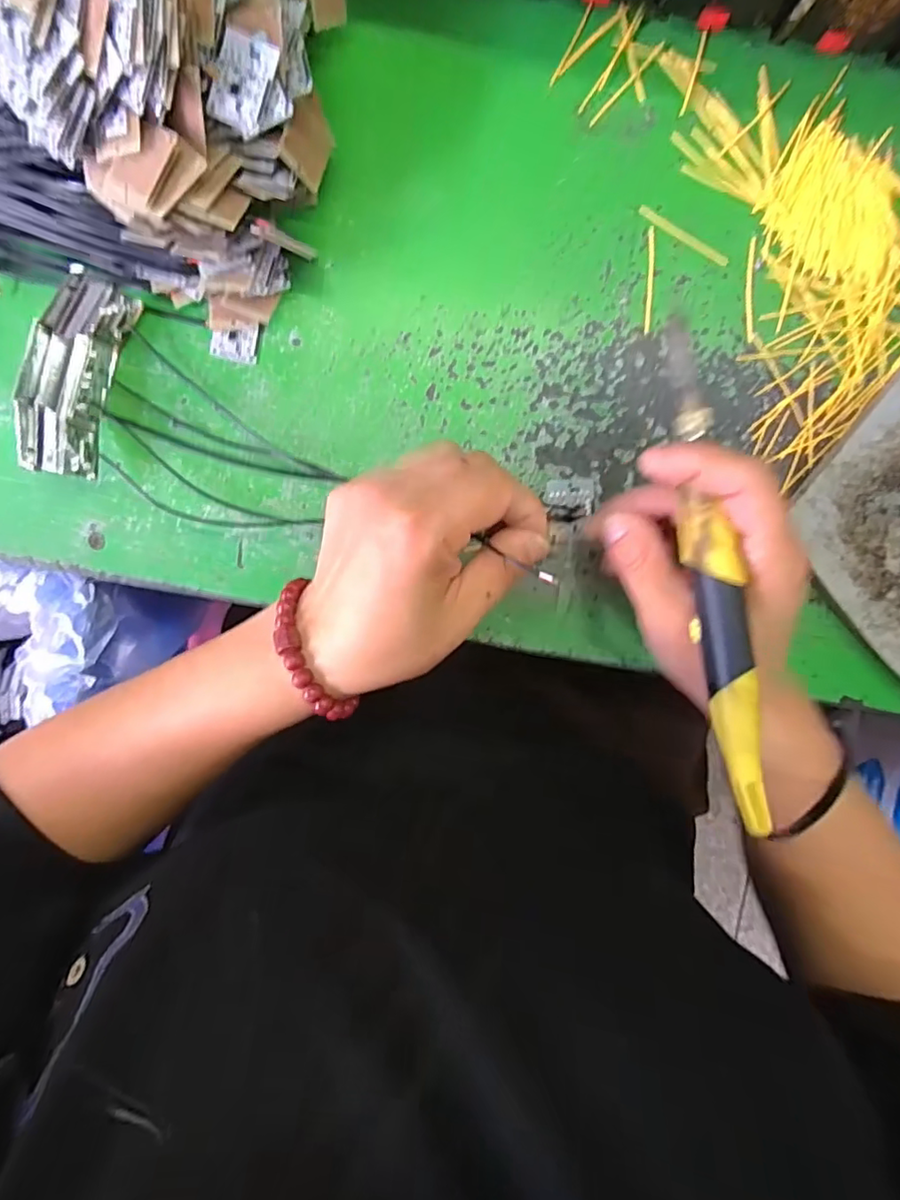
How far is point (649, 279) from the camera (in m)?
0.297
